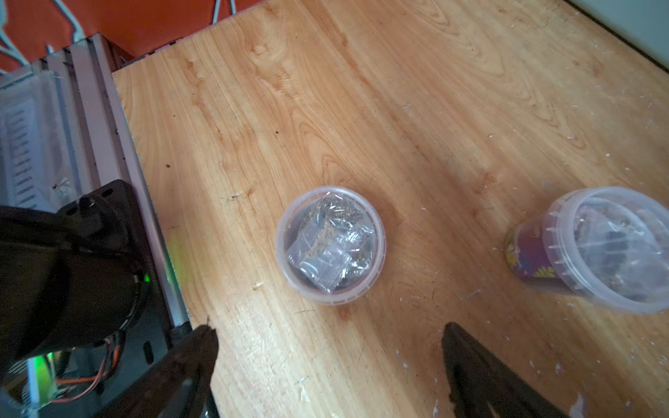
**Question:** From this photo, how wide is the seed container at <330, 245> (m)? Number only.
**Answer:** 0.07

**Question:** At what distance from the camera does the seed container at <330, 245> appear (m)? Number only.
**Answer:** 0.15

